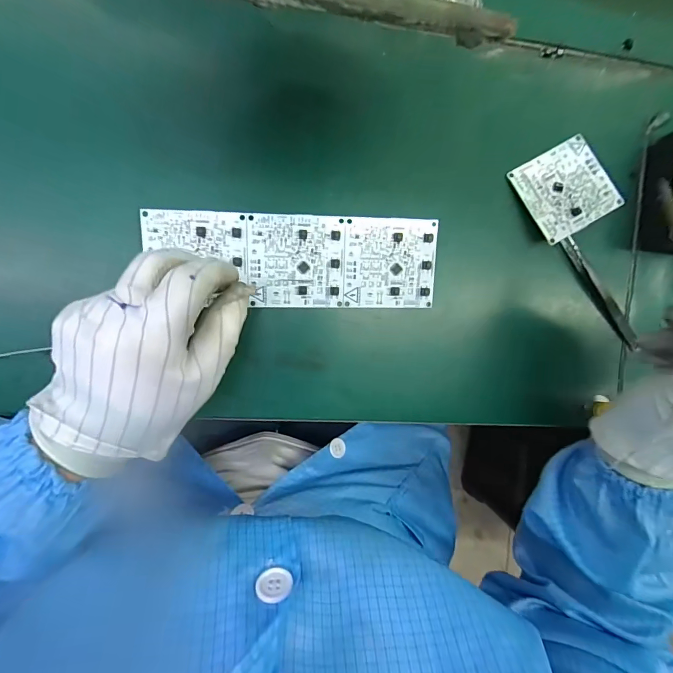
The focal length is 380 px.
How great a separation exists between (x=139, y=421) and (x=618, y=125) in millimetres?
420

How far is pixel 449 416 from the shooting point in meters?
0.44

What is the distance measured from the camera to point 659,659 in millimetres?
271

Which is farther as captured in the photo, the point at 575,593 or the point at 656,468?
the point at 575,593

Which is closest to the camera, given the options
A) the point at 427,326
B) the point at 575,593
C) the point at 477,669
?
the point at 477,669

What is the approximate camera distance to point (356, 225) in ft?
0.92

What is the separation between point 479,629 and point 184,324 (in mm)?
236

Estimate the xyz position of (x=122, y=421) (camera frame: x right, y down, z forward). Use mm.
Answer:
(-116, 46, 205)

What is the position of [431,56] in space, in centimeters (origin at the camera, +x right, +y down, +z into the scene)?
(7.3, -21.5, 29.4)

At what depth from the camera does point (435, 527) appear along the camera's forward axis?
1.360 ft

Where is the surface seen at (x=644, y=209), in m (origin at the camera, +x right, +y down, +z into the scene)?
(0.255, -0.105, 0.317)

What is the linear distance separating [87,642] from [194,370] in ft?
0.44

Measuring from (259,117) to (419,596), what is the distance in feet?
1.16

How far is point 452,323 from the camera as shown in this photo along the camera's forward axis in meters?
0.44

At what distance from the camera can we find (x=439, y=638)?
21.7 centimetres

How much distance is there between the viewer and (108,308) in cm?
19.5

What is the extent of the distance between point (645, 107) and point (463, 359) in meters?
0.27

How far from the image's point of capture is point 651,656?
0.27 m

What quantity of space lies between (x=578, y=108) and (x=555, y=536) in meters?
0.34

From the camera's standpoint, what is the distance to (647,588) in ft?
0.91

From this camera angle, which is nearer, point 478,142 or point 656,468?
point 656,468

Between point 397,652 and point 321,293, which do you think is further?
point 321,293

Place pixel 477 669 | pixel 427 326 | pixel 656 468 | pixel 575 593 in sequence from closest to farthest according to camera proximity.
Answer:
pixel 477 669 < pixel 656 468 < pixel 575 593 < pixel 427 326
